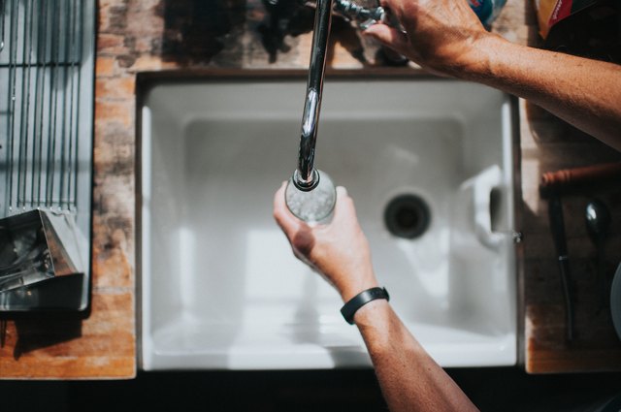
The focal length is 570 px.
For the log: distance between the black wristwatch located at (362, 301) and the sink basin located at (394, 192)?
28.5 cm
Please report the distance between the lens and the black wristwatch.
74.1 cm
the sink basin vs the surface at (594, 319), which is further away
The sink basin
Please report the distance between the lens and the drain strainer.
96.8 cm
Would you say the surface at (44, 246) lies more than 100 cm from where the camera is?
No
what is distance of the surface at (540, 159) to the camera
78.0 cm
